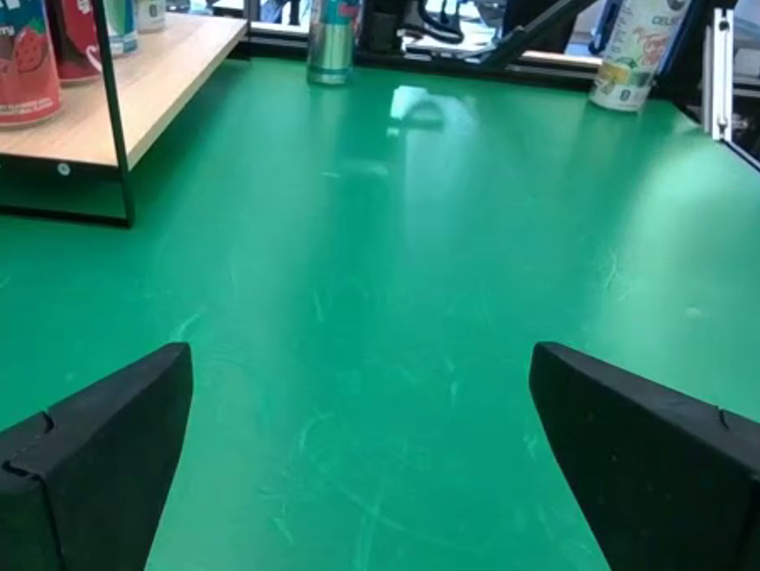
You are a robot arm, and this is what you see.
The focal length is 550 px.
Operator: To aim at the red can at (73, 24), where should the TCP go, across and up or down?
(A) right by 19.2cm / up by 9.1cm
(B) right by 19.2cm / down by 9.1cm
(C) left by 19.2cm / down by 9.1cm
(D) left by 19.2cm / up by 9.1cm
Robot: (D)
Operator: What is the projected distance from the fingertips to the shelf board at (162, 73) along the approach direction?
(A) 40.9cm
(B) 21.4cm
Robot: (A)
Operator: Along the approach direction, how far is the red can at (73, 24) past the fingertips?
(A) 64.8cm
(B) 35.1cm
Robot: (B)
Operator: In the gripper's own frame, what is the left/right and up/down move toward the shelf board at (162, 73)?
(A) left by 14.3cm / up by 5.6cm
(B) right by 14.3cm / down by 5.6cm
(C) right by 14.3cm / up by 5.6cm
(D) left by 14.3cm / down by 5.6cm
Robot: (A)
